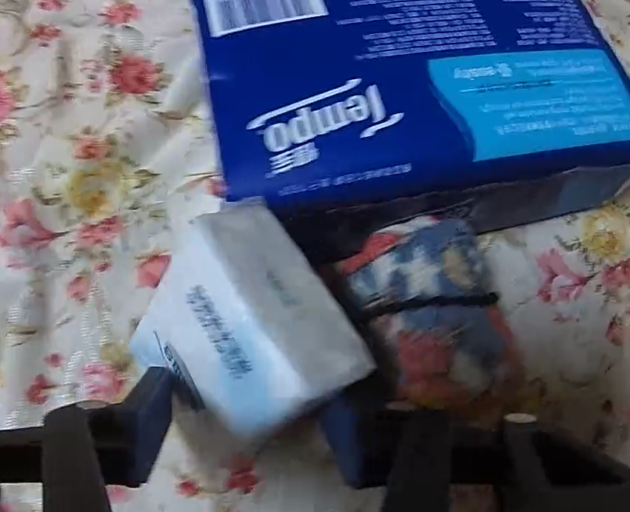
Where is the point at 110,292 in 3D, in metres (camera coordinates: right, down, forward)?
(-0.072, 0.013, 0.188)

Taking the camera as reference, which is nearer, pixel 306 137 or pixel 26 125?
pixel 306 137

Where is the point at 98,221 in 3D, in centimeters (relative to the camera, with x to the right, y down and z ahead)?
(-8.1, -1.3, 19.7)

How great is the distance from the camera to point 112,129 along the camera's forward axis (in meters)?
0.208

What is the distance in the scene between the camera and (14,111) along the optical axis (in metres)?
0.201

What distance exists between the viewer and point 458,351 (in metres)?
0.144

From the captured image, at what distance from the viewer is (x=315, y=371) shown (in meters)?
0.118

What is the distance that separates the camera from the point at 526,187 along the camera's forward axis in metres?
0.168

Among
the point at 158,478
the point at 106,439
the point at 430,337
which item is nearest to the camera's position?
the point at 106,439

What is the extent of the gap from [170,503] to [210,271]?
93 mm

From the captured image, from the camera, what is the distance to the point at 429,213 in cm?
17.1

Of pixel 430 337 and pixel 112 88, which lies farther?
pixel 112 88

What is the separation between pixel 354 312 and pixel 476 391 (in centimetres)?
4.0

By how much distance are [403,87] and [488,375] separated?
86 mm

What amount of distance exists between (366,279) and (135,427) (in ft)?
0.243

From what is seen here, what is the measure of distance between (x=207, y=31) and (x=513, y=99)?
0.099 meters

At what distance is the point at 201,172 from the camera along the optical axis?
211mm

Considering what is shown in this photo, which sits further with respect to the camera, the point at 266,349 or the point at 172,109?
the point at 172,109

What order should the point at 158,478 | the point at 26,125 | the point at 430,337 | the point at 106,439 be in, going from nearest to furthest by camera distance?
the point at 106,439 < the point at 430,337 < the point at 158,478 < the point at 26,125

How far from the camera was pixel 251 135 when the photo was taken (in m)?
0.152

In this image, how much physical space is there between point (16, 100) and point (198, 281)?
0.468ft

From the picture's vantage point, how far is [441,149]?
0.502 ft

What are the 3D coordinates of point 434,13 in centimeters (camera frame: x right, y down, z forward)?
(4.2, -8.0, 16.9)
